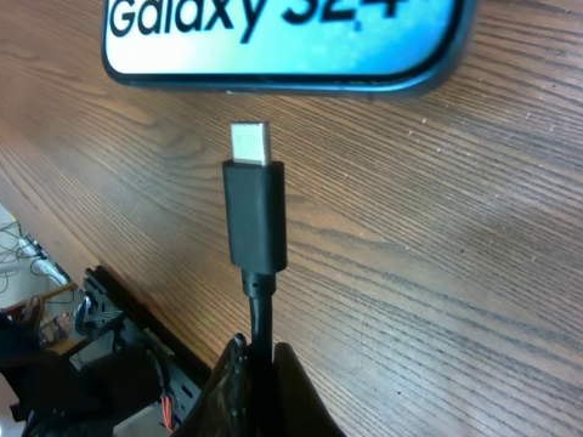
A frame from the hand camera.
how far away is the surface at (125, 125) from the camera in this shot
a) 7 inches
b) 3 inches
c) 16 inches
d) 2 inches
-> c
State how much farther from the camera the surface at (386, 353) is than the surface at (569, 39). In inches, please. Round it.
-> 3 inches
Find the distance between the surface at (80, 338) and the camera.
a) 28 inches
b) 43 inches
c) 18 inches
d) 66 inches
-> c
